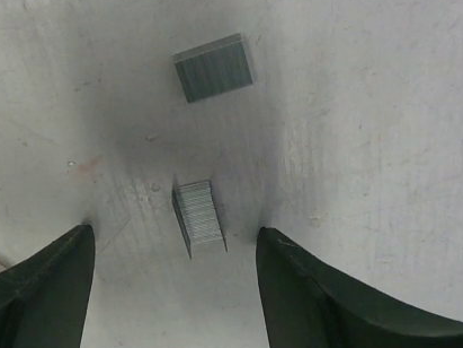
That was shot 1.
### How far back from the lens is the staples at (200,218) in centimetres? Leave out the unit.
14.6

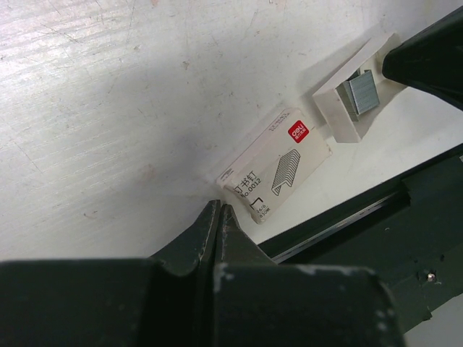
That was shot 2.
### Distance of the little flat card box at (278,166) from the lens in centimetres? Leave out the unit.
13.7

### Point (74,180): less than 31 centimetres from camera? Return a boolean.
True

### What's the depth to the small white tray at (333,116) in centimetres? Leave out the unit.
13.5

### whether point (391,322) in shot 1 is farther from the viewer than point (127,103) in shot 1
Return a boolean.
False

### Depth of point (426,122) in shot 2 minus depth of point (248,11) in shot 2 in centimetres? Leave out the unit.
5.8

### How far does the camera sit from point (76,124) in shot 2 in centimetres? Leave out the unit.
11.8

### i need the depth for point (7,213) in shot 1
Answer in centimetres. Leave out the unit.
13.7

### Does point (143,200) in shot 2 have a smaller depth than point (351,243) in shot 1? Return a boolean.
True

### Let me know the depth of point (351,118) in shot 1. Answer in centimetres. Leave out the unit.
13.4

